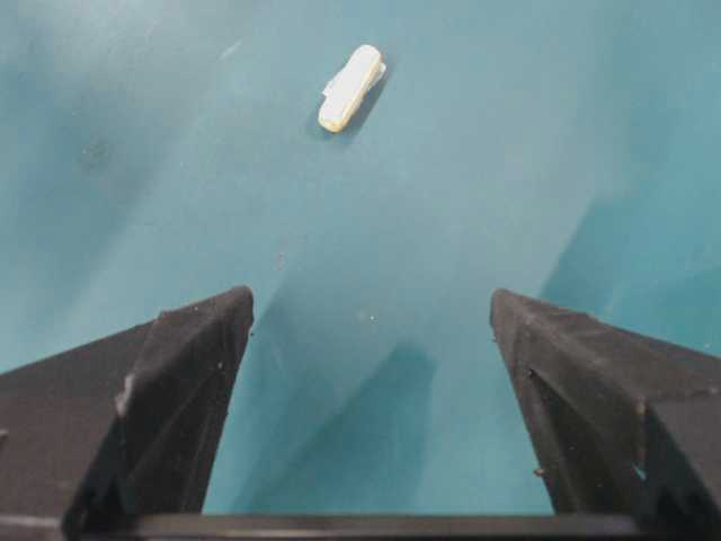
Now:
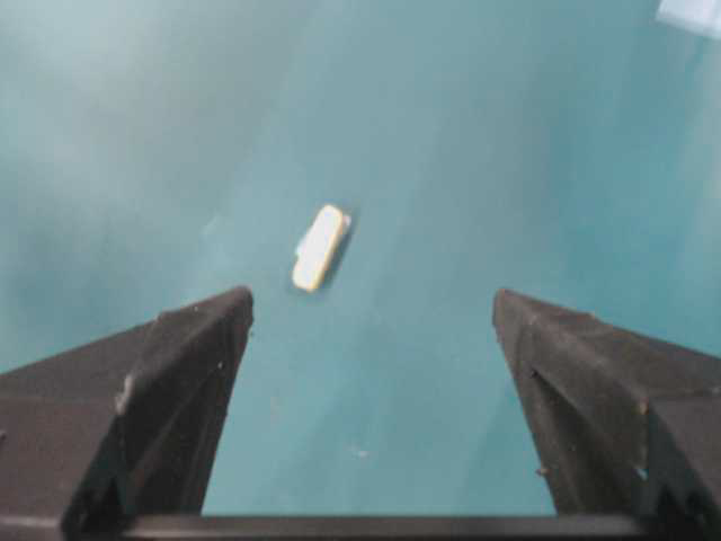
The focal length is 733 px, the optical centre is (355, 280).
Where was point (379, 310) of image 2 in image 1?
[407, 166]
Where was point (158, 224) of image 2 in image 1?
[173, 41]
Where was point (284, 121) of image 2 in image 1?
out of view
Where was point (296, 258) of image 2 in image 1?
[323, 98]
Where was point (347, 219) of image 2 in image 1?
[382, 65]
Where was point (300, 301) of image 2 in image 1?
[323, 147]
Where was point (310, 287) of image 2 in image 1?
[336, 127]
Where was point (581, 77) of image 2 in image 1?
out of view
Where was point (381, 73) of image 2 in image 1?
out of view
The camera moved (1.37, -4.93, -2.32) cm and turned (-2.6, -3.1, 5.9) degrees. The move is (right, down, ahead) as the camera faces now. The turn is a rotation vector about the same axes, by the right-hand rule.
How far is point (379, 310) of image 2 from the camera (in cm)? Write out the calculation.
In image 1: (407, 166)
Lens distortion: small
With the camera's turn undone = (407, 166) rotated by (2.6, 3.1, -5.9) degrees = (434, 124)
Disparity in y = 124 − 310 = -186 px
Pixels from centre = 124 − 280 = -156 px
Depth = (focal length × move down − pixels from centre × move ahead) / disparity = (733 × (-4.93) − (-156) × (-2.32)) / (-186) = (-3613.69 − 361.92) / (-186) = -3975.61 / (-186) = 21.4 cm
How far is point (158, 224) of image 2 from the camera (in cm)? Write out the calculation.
In image 1: (173, 41)
Lens distortion: small
With the camera's turn undone = (173, 41) rotated by (2.6, 3.1, -5.9) degrees = (187, 25)
Disparity in y = 25 − 224 = -199 px
Pixels from centre = 25 − 280 = -255 px
Depth = (focal length × move down − pixels from centre × move ahead) / disparity = (733 × (-4.93) − (-255) × (-2.32)) / (-199) = (-3613.69 − 591.6) / (-199) = -4205.29 / (-199) = 21.1 cm
